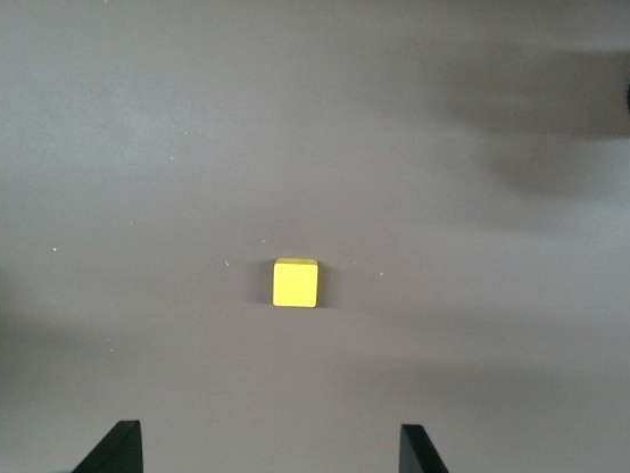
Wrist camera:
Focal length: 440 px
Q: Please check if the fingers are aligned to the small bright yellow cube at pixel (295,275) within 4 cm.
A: yes
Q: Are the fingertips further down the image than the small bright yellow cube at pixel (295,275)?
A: yes
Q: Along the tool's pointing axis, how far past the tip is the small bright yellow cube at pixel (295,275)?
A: 33.7 cm
